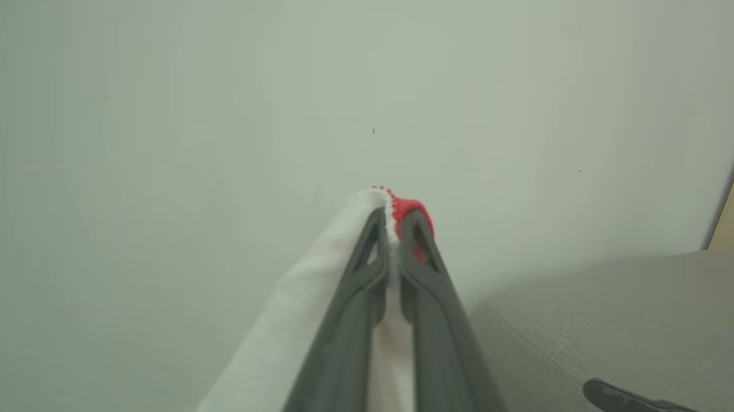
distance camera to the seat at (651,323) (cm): 54
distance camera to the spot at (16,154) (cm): 43
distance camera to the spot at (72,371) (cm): 53
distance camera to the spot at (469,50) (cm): 61
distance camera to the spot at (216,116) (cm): 50
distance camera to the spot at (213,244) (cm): 55
